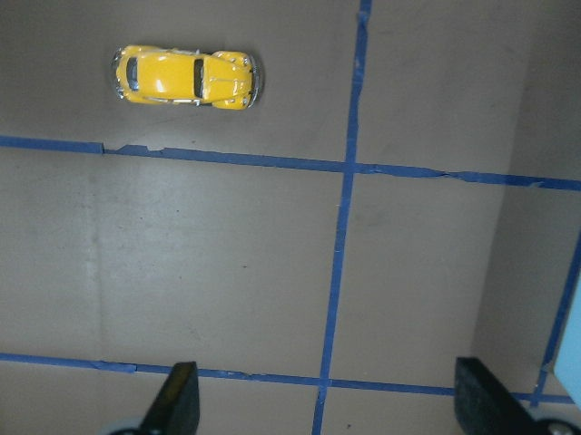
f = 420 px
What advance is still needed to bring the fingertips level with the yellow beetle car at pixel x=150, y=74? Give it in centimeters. 20.0 cm
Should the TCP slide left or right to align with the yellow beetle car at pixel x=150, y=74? left
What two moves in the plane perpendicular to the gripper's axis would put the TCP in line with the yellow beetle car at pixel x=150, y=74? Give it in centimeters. 12.8 cm left / 15.3 cm up
